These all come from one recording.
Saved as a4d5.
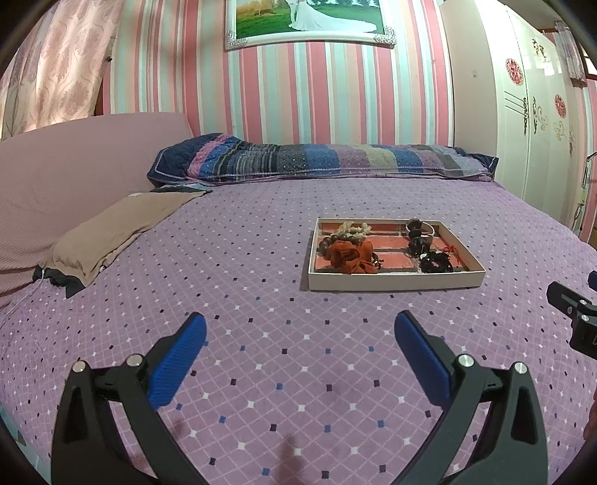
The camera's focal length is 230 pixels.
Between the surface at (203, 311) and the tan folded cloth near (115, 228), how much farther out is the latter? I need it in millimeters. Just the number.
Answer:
274
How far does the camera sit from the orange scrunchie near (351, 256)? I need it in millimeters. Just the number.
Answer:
353
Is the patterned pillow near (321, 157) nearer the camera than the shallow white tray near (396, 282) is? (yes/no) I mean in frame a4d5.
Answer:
no
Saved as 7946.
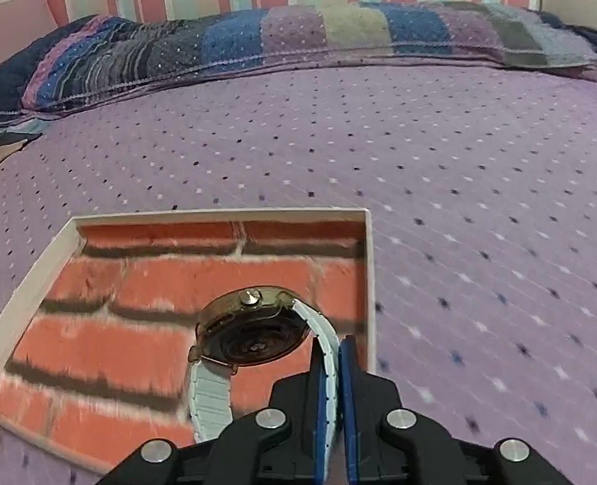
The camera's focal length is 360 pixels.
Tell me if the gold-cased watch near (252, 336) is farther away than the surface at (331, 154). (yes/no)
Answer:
no
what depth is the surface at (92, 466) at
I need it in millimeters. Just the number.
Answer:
176
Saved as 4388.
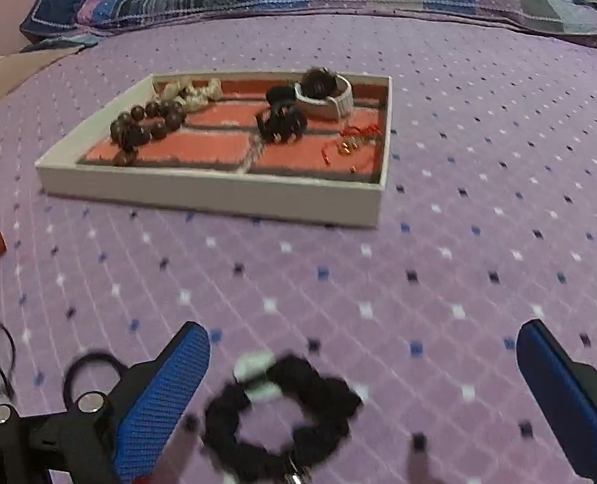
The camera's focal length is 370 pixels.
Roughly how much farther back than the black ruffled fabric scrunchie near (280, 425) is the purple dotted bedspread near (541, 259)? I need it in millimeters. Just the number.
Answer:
63
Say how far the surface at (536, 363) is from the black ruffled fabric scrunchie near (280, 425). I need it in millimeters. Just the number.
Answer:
118
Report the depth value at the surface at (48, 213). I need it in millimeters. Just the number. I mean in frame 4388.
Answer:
298
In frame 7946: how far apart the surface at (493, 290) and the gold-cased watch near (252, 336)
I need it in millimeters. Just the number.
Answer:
227
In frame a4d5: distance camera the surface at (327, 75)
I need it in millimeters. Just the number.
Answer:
1430
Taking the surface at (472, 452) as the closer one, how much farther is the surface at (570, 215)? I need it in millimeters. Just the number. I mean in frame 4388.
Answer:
118
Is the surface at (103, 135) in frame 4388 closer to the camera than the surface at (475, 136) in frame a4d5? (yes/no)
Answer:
yes
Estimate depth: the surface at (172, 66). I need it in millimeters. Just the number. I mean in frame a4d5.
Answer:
1302
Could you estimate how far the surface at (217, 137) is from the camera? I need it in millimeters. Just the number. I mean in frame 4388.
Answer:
378
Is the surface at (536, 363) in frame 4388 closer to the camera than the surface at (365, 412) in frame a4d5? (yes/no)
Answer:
yes
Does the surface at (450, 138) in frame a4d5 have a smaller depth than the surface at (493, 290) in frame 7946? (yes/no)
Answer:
no
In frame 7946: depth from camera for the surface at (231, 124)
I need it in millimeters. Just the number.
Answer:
604
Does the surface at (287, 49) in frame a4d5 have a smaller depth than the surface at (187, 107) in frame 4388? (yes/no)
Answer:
no
